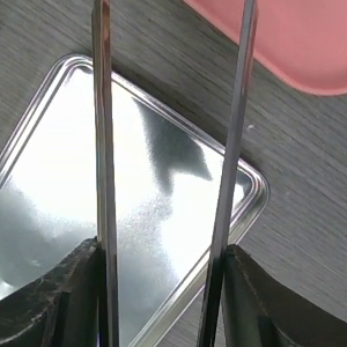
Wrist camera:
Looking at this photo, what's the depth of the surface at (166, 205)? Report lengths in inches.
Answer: 9.2 inches
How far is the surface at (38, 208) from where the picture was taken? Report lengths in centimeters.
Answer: 23.4 centimeters
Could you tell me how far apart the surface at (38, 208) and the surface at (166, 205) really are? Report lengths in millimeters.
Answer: 66 millimeters
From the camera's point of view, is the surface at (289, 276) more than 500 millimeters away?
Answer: No
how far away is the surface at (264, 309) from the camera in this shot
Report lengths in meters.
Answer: 0.087 meters
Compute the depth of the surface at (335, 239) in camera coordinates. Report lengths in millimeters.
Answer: 236 millimeters
